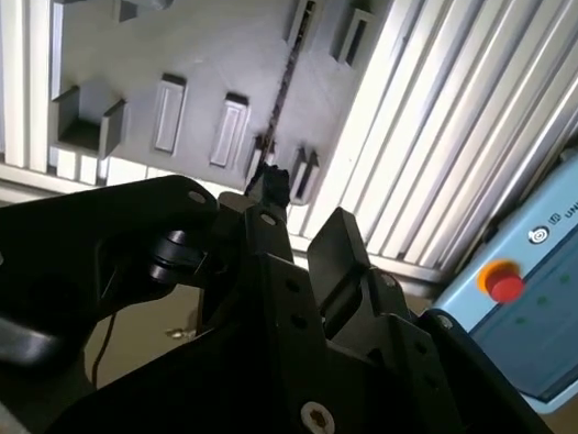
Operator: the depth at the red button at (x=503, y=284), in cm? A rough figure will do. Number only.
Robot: 36
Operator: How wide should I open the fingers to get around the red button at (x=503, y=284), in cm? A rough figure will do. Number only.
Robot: 3
